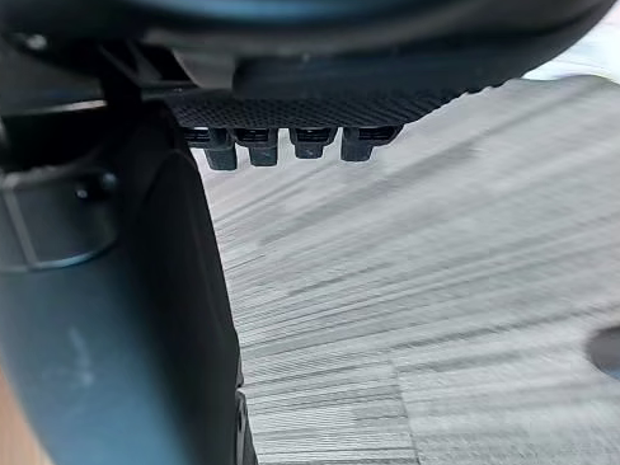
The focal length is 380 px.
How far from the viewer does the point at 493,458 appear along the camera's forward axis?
21.93 inches

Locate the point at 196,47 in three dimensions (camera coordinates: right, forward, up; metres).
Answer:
(-0.015, 0.052, 0.025)

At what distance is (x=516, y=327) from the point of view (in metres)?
0.569

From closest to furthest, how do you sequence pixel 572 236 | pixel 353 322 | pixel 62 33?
pixel 62 33
pixel 572 236
pixel 353 322

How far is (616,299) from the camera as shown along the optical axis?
515 millimetres

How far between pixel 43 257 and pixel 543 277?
0.635m

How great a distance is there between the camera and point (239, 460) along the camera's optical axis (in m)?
0.076

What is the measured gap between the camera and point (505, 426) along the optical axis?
557 mm

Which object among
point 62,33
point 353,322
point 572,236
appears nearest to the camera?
point 62,33

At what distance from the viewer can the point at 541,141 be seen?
0.599 meters

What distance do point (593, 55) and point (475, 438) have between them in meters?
0.557

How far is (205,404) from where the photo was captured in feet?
0.204

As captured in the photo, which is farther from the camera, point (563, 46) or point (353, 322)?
point (353, 322)

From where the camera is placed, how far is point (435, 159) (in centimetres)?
68.2

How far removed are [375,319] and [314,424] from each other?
23.4cm

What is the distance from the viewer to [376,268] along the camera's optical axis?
2.305 ft

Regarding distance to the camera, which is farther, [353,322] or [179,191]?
[353,322]

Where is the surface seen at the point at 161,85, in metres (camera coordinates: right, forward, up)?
(-0.023, 0.060, 0.023)

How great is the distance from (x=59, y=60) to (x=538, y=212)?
2.117 feet

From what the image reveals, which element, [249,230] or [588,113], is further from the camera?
[249,230]

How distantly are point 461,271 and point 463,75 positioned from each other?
1.986 ft

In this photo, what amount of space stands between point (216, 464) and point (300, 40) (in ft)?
0.230

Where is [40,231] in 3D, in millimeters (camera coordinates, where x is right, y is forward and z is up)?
(-31, 43, 0)
